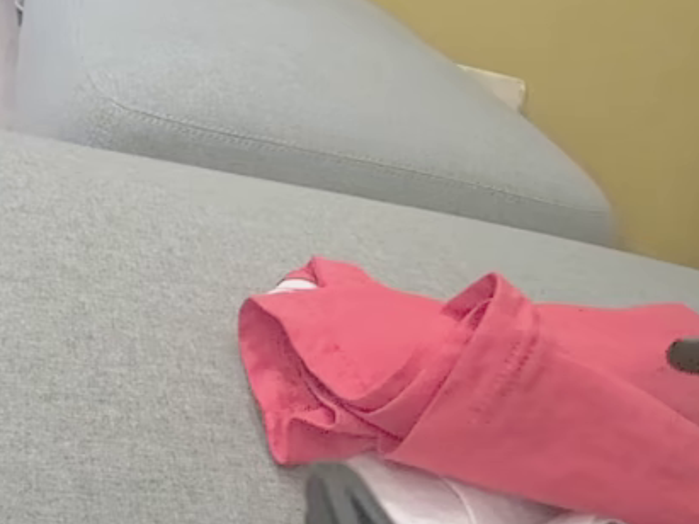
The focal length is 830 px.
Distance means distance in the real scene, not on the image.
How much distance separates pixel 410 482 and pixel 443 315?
0.058 m

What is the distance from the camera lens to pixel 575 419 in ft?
0.836

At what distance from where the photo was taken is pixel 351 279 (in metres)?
0.338

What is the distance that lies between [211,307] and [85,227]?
0.072 meters

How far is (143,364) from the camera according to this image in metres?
0.277

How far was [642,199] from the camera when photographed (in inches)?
37.46

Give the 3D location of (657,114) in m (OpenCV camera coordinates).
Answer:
(0.299, -0.141, 0.968)

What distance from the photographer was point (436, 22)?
1.441m

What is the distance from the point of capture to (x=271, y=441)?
26.2 cm

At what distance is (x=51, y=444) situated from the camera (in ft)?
0.749

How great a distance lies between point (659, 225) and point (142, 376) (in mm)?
750

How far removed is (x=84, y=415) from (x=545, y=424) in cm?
13.5

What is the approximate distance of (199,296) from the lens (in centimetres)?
33.1

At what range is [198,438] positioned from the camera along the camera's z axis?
0.256m

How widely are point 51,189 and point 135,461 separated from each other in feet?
0.619

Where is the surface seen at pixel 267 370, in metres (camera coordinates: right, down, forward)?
(-0.027, 0.036, 0.287)

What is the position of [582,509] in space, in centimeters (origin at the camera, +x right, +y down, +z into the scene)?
(6.7, 7.2, 25.4)
